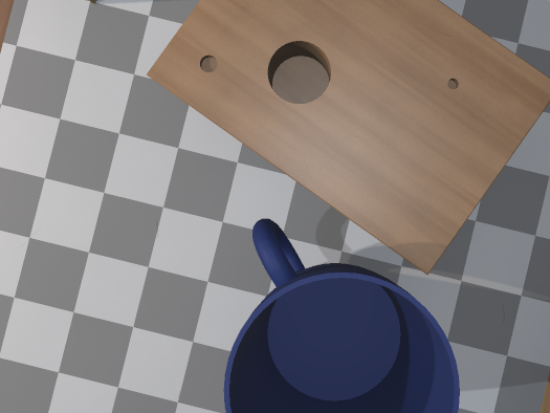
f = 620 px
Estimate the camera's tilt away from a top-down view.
4°

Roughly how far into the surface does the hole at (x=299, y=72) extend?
1.2 inches

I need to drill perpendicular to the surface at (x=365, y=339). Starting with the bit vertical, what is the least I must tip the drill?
0°

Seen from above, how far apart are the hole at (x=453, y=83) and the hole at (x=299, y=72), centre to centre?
2.7 inches

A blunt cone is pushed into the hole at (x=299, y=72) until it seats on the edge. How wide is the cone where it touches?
1.1 inches

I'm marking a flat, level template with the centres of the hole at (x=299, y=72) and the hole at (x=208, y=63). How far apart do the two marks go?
1.6 inches

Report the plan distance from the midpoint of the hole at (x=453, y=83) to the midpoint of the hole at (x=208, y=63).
4.2 inches

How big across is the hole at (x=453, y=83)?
0.2 inches

